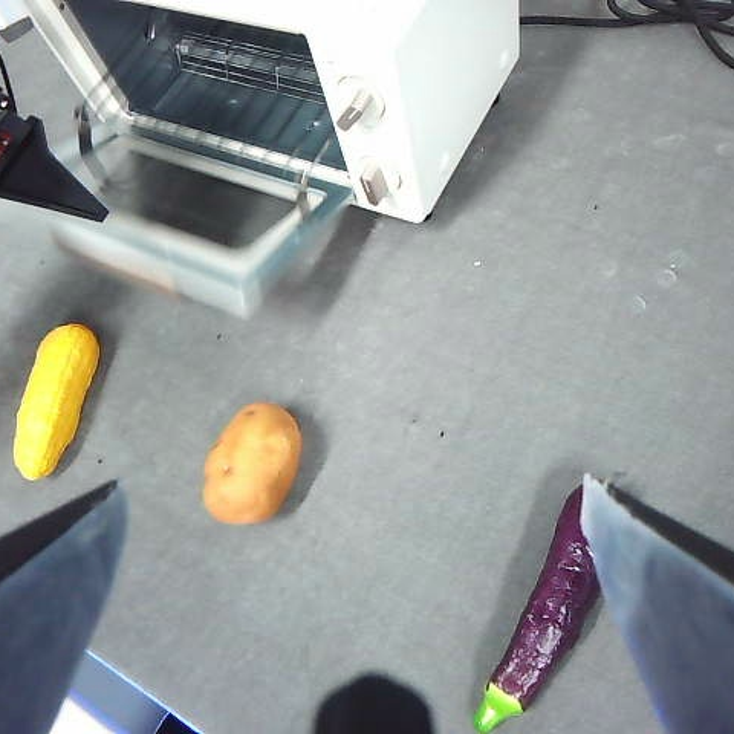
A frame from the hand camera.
Input: Express the eggplant's location in a fingertip-centered frame whose axes match the camera (x right, y down, z forward). Units: centimetres.
Output: (12.5, 11.0, 28.9)
Input: Suppose the fingertips of the gripper sit at the origin. Along the camera axes, x right, y down, z forward, where is the potato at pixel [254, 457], in centimetres?
Output: (-7.6, 3.9, 34.5)
